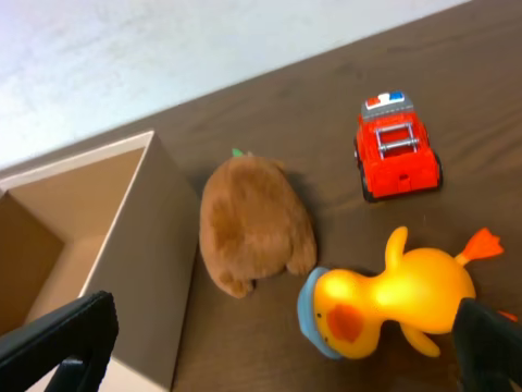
Which way must the brown plush at (x=256, y=223) move to reach the red truck at (x=397, y=149), left or right? Answer: right
The yellow duck at (x=397, y=301): which way does the brown plush at (x=256, y=223) have to move to get there, right or left? Answer: right
quick one: in the image, would the brown plush at (x=256, y=223) go down or up to get to the red truck at (x=397, y=149)? Answer: up
